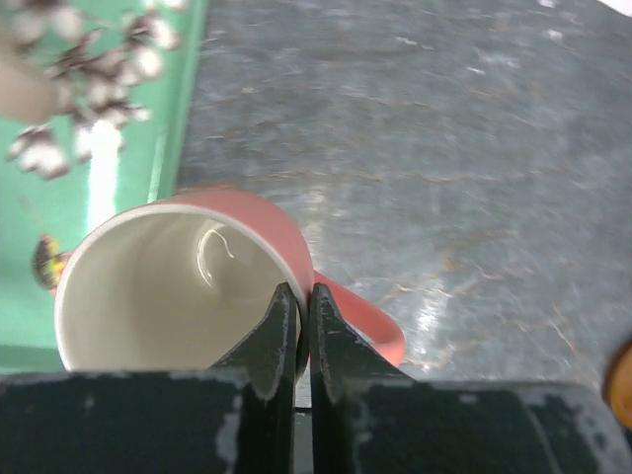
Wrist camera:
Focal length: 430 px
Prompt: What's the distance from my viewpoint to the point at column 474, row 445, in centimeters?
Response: 3.1 centimeters.

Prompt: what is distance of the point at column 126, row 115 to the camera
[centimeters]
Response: 26.0 centimeters.

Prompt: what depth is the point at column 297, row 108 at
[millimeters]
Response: 292 millimeters.

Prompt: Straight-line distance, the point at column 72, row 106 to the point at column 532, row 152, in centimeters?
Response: 33.8 centimeters.

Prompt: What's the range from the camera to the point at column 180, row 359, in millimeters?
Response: 161 millimeters.

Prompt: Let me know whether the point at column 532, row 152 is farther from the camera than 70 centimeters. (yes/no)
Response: No.

